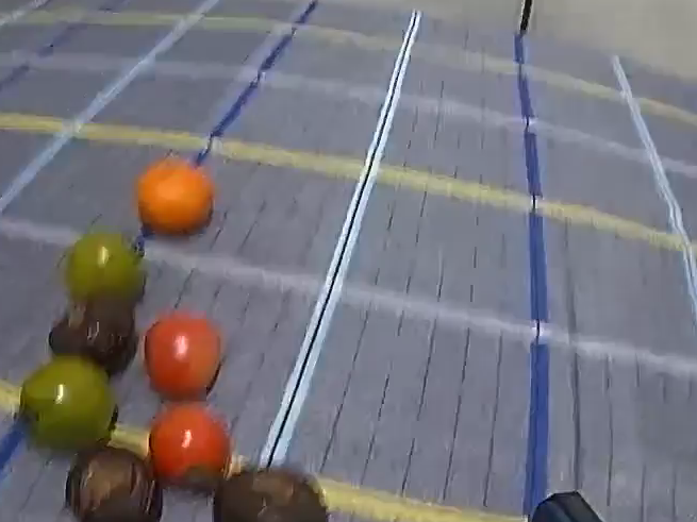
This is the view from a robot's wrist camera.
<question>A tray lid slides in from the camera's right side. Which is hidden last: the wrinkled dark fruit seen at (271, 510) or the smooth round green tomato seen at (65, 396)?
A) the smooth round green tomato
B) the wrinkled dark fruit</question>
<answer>A</answer>
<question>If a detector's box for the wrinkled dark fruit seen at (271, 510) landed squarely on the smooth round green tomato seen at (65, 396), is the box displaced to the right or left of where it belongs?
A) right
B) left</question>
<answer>B</answer>
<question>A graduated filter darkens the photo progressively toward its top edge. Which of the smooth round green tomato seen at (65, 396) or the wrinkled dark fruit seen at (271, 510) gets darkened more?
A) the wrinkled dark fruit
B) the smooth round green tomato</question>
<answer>B</answer>
